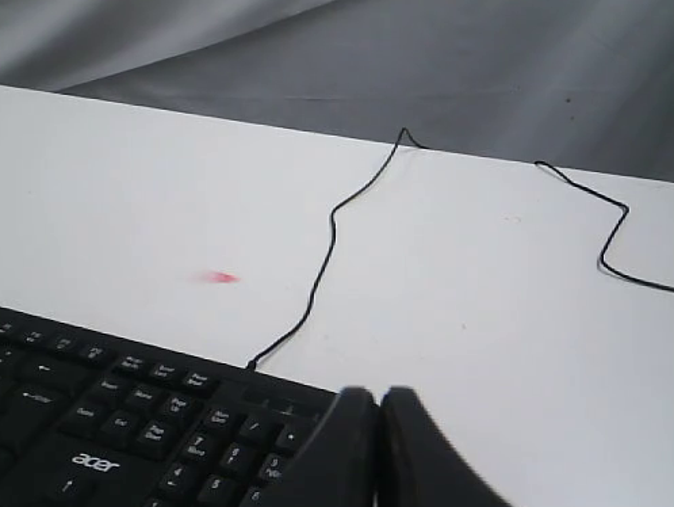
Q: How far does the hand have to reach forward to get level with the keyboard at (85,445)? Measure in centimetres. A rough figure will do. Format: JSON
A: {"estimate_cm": 16}
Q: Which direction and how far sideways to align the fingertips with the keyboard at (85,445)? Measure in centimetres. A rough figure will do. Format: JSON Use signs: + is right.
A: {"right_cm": -13}
